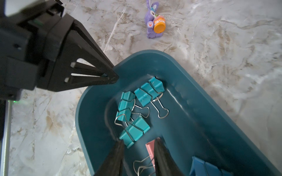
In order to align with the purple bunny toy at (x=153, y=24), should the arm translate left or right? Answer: right
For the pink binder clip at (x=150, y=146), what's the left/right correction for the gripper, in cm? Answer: right 1.7 cm
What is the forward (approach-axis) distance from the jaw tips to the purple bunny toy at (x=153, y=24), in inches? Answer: 7.0 in
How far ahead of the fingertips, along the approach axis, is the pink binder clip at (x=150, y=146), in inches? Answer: 1.6 in
